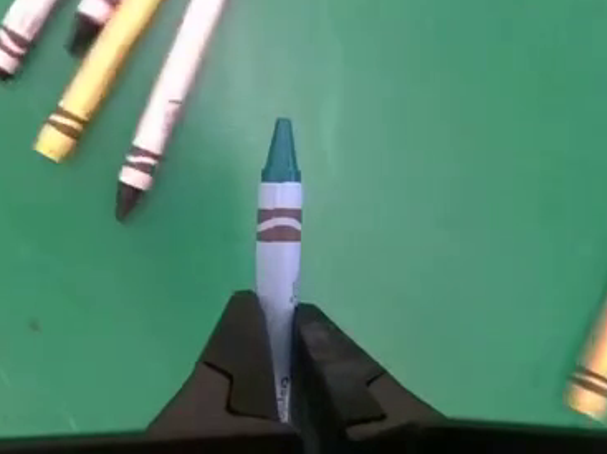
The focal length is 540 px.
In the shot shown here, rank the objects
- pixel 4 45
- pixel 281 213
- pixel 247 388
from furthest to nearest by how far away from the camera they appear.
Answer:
pixel 4 45 > pixel 281 213 > pixel 247 388

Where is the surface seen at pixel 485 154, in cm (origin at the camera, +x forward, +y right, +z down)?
(16.8, 5.3, -2.1)

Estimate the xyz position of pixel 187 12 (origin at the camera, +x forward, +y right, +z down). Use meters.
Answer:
(0.153, -0.034, -0.062)

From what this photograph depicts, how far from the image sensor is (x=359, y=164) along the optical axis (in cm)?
16.5

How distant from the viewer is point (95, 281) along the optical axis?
6.10 inches

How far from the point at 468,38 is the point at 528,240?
2.44 inches

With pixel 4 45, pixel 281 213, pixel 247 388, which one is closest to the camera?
pixel 247 388

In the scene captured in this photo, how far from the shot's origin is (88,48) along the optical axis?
0.496 feet

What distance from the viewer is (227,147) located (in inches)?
6.24

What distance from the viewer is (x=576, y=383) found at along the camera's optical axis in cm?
17.4

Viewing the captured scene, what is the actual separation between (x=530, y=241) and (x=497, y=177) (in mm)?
21

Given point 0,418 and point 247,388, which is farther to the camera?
point 0,418

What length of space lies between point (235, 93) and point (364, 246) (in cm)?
6.0

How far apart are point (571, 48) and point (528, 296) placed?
0.07m

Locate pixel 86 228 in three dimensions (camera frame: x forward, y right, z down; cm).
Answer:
(15.5, -6.5, 0.0)

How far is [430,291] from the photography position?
167 mm

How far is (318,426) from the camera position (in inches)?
2.88

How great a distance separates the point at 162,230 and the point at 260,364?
0.09 m

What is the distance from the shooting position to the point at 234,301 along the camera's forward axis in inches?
3.99

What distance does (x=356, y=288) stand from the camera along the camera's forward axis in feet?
0.54

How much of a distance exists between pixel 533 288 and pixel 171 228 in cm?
10.9

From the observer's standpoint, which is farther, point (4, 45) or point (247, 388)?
point (4, 45)

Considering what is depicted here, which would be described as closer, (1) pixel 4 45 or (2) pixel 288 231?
(2) pixel 288 231
